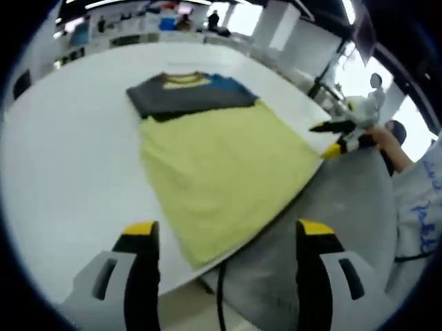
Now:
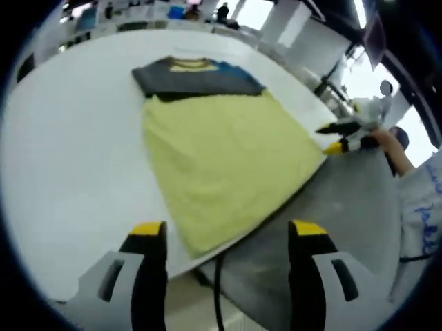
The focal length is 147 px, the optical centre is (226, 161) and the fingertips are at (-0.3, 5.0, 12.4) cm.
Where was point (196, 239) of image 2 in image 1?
[197, 251]
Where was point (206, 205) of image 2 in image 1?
[205, 219]
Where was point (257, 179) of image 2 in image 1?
[253, 190]
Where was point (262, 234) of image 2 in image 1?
[261, 242]
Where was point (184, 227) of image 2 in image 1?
[185, 240]
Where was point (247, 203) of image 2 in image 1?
[245, 214]
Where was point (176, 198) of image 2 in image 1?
[176, 214]
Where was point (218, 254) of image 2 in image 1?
[219, 264]
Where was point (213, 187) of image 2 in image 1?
[210, 201]
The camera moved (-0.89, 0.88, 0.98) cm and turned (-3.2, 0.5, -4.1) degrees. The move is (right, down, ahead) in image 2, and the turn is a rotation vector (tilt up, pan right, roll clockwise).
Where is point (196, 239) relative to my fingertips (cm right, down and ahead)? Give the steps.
Same point in image 1: (197, 251)
Lens distortion: too large to triangulate
Estimated depth ≈ 13.4 cm
Right of the camera ≈ -3.1 cm
Down from the camera ≈ 8.1 cm
From the fingertips = (right, down, depth) − fingertips = (-3.1, 8.1, 13.4) − (-0.3, 5.0, 12.4) = (-2.8, 3.1, 1.0) cm
Between the fingers? no
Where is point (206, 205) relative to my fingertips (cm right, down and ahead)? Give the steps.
Same point in image 1: (205, 219)
Lens distortion: small
Without the rotation = (205, 219) rotated by (3.2, -0.5, 4.1) degrees = (200, 208)
Disparity in x = 200 − 206 = -6 px, too small to triangulate
Estimated depth ≈ 15.9 cm
Right of the camera ≈ -2.3 cm
Down from the camera ≈ 5.0 cm
From the fingertips = (right, down, depth) − fingertips = (-2.3, 5.0, 15.9) − (-0.3, 5.0, 12.4) = (-2.0, 0.0, 3.5) cm
Between the fingers? no
